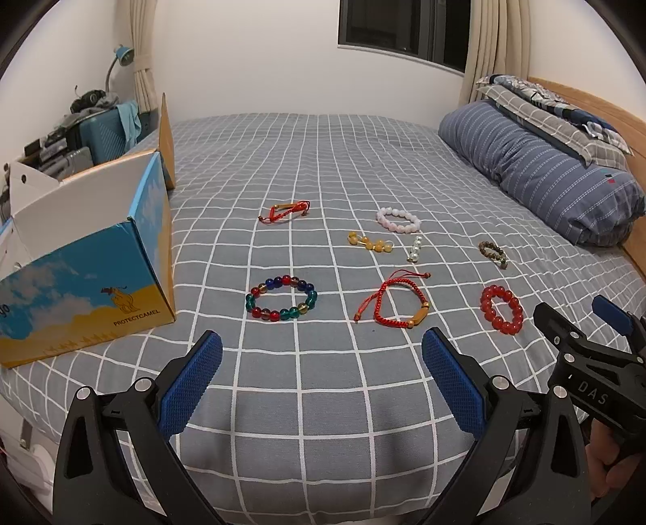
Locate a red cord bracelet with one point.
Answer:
(398, 304)

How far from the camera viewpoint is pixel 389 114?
1.057 meters

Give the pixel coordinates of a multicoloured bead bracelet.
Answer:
[282, 298]

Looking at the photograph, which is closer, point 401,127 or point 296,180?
point 296,180

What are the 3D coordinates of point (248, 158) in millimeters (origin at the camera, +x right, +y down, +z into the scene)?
(-202, -298, 635)

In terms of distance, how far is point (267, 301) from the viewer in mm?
240

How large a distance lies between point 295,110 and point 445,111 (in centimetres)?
79.7

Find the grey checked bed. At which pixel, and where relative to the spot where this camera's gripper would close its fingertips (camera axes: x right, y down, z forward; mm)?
(323, 384), offset (3, 54, 40)

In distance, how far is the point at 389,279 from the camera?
0.260 metres

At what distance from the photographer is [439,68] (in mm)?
868

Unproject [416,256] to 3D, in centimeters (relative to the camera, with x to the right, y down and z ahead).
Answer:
(11.8, -1.1, 29.0)

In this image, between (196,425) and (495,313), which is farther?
(495,313)

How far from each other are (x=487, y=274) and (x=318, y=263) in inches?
9.15

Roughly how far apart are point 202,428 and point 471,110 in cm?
118.9

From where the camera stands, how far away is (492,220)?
0.415 metres

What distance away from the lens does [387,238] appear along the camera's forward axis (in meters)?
0.329

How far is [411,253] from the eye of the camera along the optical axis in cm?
29.4

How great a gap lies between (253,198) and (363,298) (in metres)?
0.272

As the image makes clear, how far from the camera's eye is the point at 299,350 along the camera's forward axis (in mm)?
196

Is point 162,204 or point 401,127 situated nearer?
point 162,204
